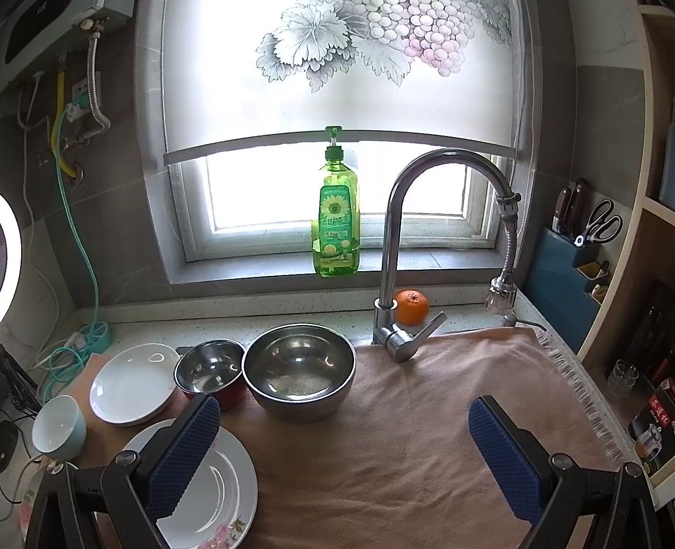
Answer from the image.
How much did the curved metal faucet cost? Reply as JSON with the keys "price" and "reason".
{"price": null, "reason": "The photo doesn't show what the faucet cost, so I can't tell."}
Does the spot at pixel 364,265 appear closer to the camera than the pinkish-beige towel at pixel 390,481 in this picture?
no
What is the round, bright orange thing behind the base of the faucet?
It looks like an orange or a similar citrus fruit.
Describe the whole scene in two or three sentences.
A kitchen counter below a window is partly covered by a brownish-pink cloth, with plates and bowls gathered toward the left. A tall faucet rises near the window, and a blue holder with scissors and dark-handled utensils stands on the right. Two gripper fingers with blue pads reach in from the bottom of the view.
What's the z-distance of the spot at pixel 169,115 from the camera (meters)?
0.472
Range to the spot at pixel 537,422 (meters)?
0.300
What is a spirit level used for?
A spirit level is used to check whether a surface is perfectly horizontal or vertical.
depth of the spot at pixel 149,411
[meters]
0.334
